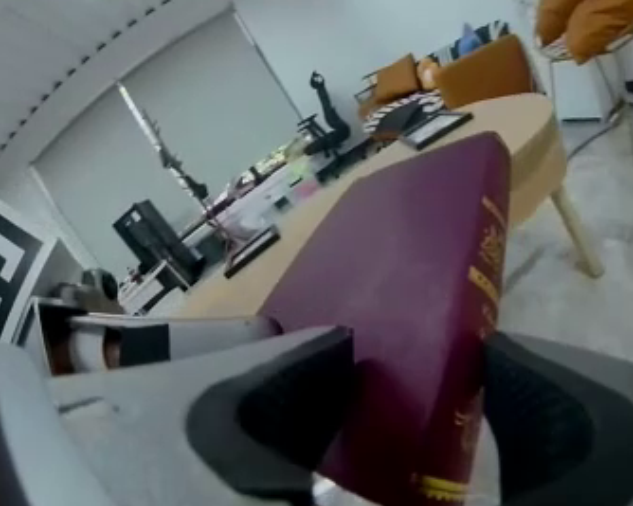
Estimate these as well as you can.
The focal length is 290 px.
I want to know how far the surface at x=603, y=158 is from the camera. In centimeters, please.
~63.2 cm
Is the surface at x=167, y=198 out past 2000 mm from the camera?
yep
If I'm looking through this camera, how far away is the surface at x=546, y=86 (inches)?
~36.4 in
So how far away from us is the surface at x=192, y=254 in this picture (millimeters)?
~3600 mm
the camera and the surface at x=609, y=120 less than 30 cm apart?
nope
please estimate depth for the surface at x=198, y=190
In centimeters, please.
~291.4 cm
